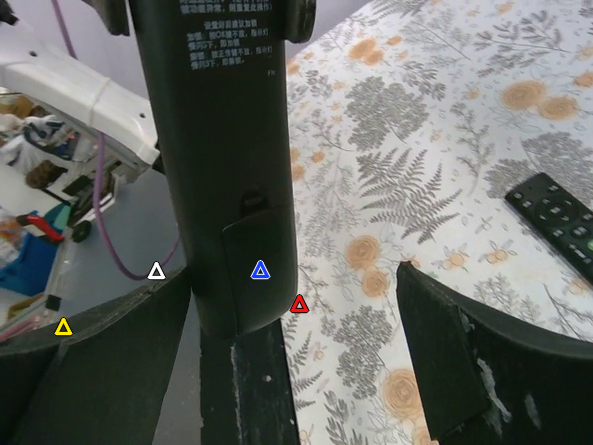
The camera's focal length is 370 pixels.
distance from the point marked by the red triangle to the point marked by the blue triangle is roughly 27.9 centimetres
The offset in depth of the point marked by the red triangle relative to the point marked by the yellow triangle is 32.4 centimetres.
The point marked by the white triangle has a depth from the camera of 58.9 centimetres.
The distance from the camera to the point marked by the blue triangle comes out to 13.8 centimetres.
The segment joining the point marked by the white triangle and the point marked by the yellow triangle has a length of 53.7 centimetres.
